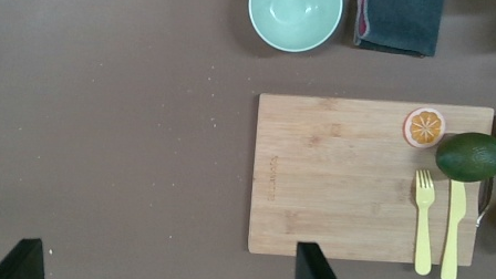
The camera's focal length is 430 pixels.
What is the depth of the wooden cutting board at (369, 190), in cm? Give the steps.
Physical size: about 23.5 cm
Edge pixels: (365, 259), (376, 101)
Size in the image = sqrt((376 - 365)^2 + (259 - 101)^2) = 158 px
Distance = focal length * physical size / size in the image = 430 * 23.5 / 158 = 64.0 cm
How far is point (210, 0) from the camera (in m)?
0.600
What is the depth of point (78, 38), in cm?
61.4
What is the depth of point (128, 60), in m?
0.615
